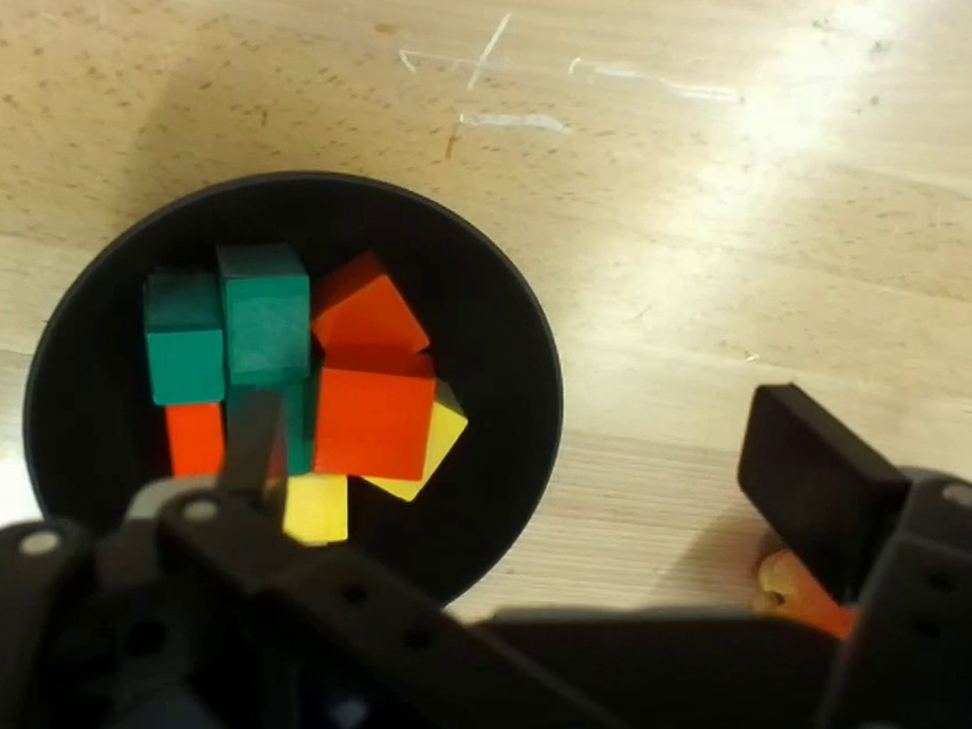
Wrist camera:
Sliding the yellow block located at [316, 509] straight sideways out of the frame, which way is the shorter trip, right or left?
=> left
To look directly at the green block located at [265, 278], should a person sharing the camera's viewpoint turn left or right?
=> left
